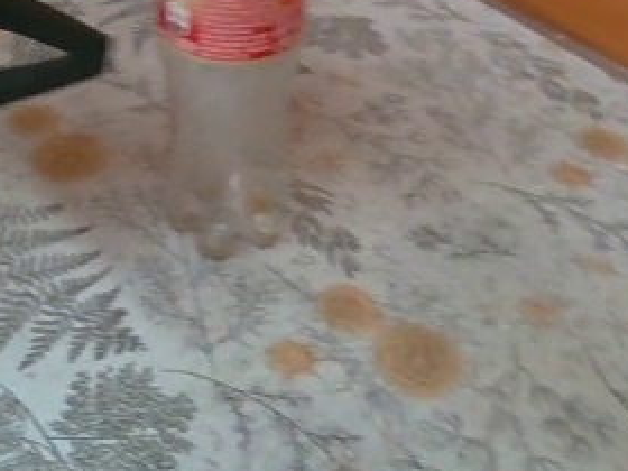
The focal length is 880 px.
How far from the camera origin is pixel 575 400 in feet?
1.270

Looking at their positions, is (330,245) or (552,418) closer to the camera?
(552,418)

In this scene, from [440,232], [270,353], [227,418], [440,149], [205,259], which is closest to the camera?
[227,418]

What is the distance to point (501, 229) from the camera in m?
0.458

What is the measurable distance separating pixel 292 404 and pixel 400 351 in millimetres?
57

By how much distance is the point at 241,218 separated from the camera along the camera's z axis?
1.425 ft

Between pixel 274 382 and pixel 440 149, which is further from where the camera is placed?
pixel 440 149

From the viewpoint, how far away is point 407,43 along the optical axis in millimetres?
576

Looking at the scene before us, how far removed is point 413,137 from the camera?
1.655 ft

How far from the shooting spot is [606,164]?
1.652 ft

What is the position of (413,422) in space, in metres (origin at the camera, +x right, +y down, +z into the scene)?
(0.040, 0.077, 0.371)

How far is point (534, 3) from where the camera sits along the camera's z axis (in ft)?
2.118

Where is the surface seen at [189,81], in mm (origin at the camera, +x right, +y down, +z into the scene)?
(-51, -63, 354)

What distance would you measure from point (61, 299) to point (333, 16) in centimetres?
29.3

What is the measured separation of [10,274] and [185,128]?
111mm

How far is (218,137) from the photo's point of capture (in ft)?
1.258

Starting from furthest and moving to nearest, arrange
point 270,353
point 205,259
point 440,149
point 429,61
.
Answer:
point 429,61 → point 440,149 → point 205,259 → point 270,353

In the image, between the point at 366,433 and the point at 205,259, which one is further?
the point at 205,259

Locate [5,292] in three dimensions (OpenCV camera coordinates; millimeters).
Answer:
(-143, 27, 396)

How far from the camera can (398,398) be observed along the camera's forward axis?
37.9cm

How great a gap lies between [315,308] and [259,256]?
4.1 cm

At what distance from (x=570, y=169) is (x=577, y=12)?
7.01 inches

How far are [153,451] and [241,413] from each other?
1.56 inches
